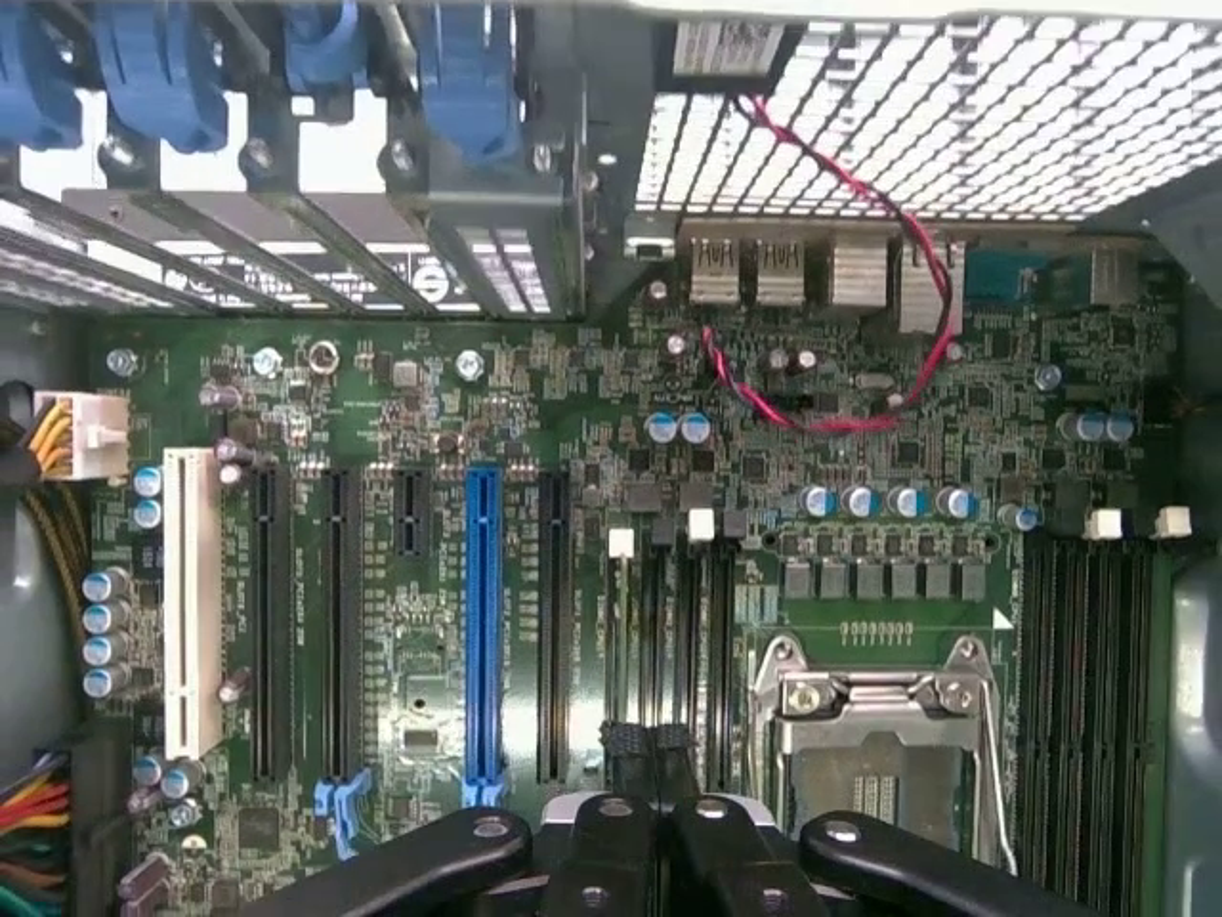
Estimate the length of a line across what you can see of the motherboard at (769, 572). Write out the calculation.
True size ≈ 30.2 cm
Edge pixels: (133, 606), (1155, 553)
Size in the image = √((1155 - 133)² + (606 - 553)²) = 1023 px
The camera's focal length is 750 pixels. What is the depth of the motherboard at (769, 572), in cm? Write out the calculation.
Distance = focal length × true size / size in the image = 750 × 30.2 / 1023 = 22.1 cm
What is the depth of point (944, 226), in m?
0.19
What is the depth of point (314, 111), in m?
0.11
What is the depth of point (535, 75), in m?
0.10
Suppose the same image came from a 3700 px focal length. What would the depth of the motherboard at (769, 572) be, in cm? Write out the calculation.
Distance = focal length × true size / size in the image = 3700 × 30.2 / 1023 = 109.2 cm
